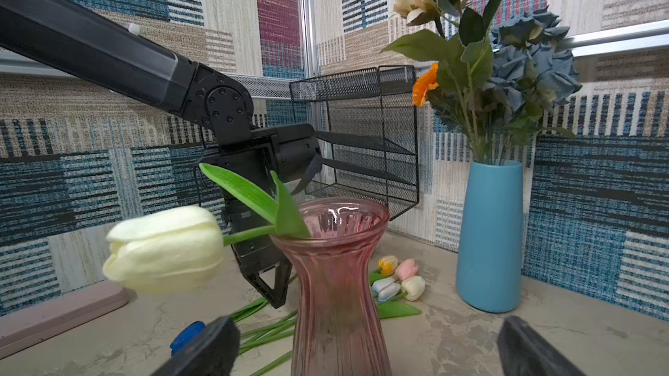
If the gripper moved a little to the left in this view, would it get closer to the blue vase?
(1) yes (2) no
2
If the image is split into two equal columns numbered 0 and 1 from the right, which holds the blue vase, column 1 or column 0?
(1) column 1 (2) column 0
2
